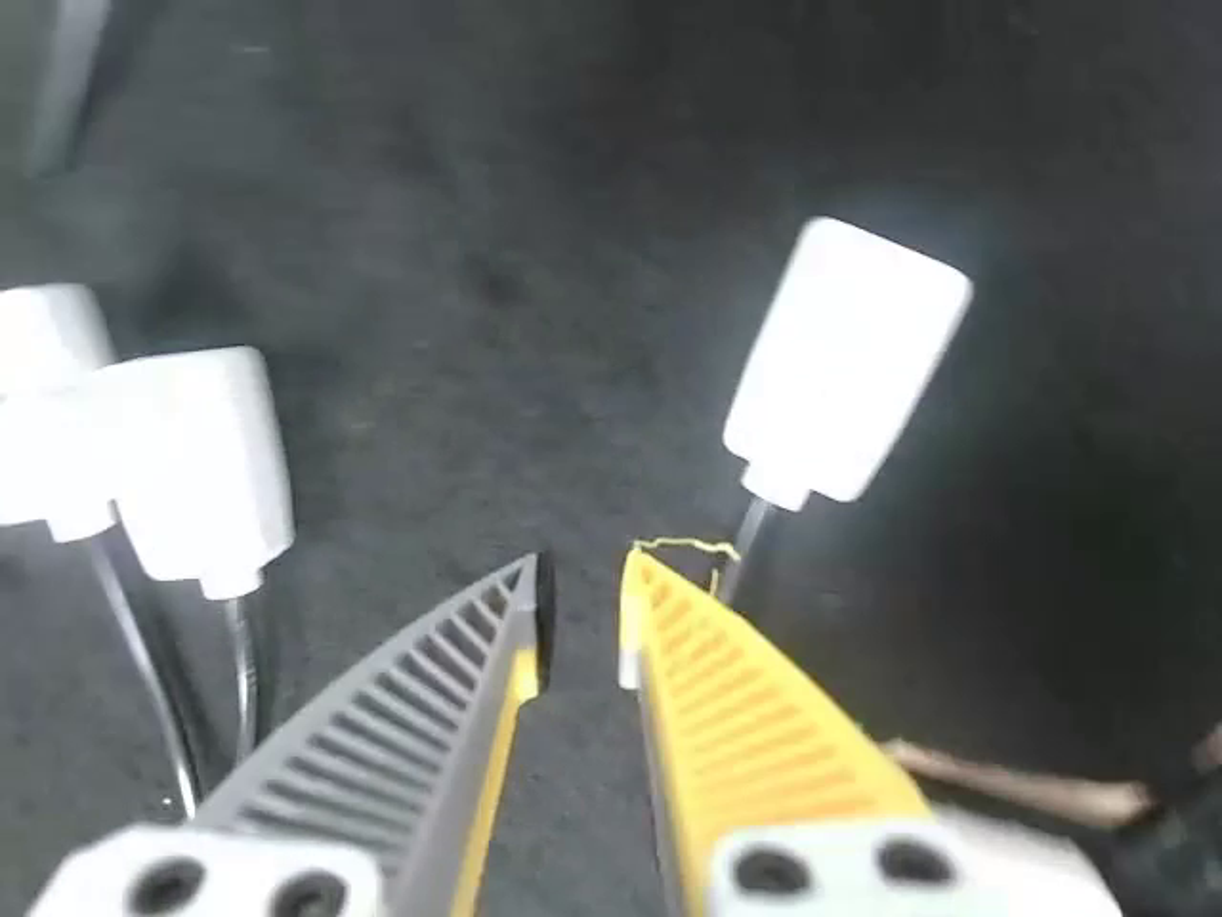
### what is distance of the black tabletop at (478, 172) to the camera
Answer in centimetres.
18.5 cm.

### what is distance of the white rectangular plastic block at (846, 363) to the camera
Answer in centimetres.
17.7 cm.

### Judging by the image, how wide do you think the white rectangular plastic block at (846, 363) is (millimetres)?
35 mm.

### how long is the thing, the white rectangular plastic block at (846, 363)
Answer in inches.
2.4 in.

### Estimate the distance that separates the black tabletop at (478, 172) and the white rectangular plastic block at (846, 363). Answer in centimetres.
8.7 cm.

